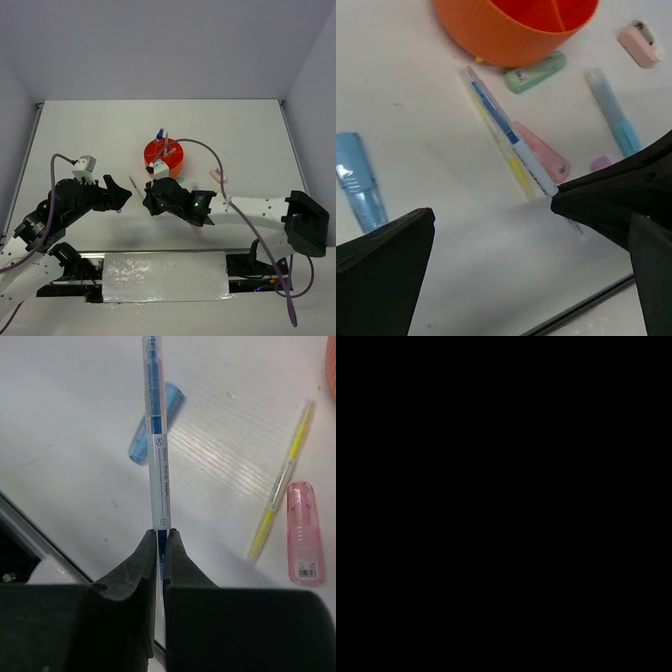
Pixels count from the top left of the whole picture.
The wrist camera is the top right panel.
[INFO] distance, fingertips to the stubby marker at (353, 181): 19.3cm.
